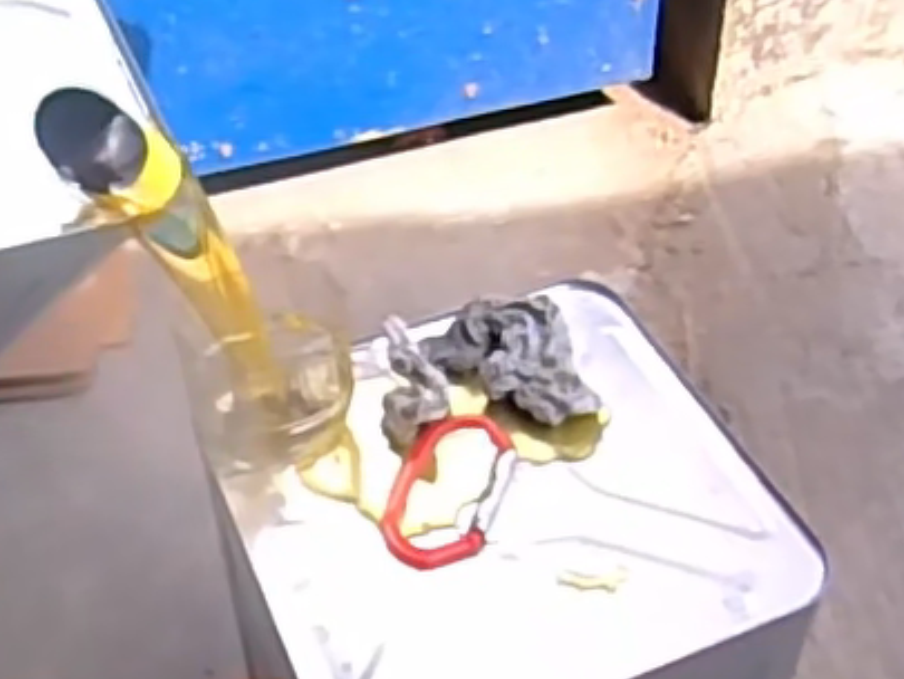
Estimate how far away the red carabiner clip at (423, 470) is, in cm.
57.0
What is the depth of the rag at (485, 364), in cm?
60.9
